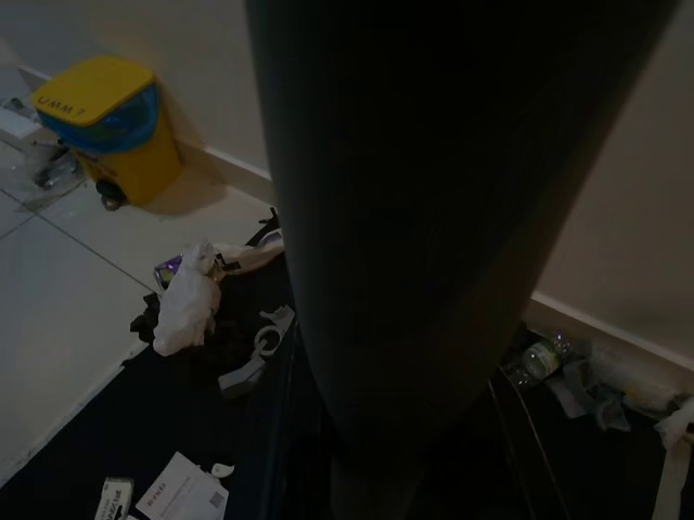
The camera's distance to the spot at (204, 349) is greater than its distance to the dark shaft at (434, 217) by 0.574 meters.
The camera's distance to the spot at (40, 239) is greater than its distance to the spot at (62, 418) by 0.211 meters.
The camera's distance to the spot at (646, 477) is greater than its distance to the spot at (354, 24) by 0.482 meters.
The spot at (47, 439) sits 0.588 meters from the camera.
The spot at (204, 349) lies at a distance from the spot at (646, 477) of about 0.594 meters.
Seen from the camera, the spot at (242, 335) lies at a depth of 0.635 meters.
